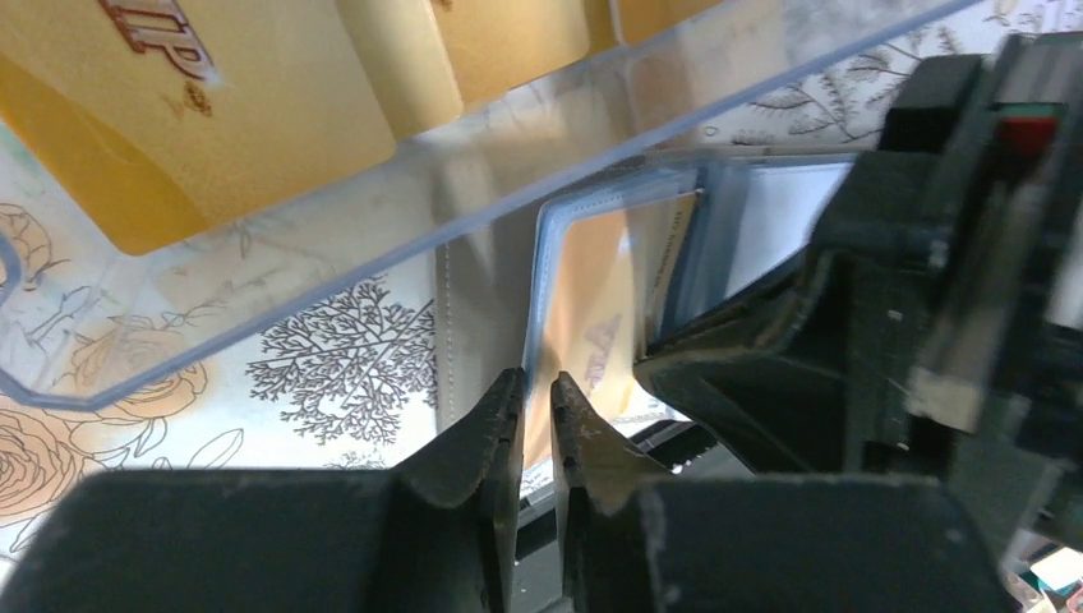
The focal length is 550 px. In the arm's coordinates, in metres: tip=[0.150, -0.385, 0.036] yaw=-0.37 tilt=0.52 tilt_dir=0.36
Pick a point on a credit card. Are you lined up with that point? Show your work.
Credit card: pixel (594, 326)
Spot straight below the gripper: (504, 334)
Gap right in the image ≈ 0.026 m
Gap up in the image ≈ 0.002 m
Image right, in the arm's axes = (cos(yaw), sin(yaw)) = (cos(-0.37), sin(-0.37)) = (0.932, -0.362)
Image up, in the arm's axes = (-sin(yaw), cos(yaw)) = (0.362, 0.932)
Move = gap right · image right + gap up · image up = 0.026 · (0.932, -0.362) + 0.002 · (0.362, 0.932) = (0.025, -0.008) m
New position = tip + move = (0.150, -0.385) + (0.025, -0.008) = (0.175, -0.393) m
Distance to move = √(0.025² + (-0.008)²) = 0.026 m
Lined up (within 0.02 m)? 0.026 ≥ 0.02, so no
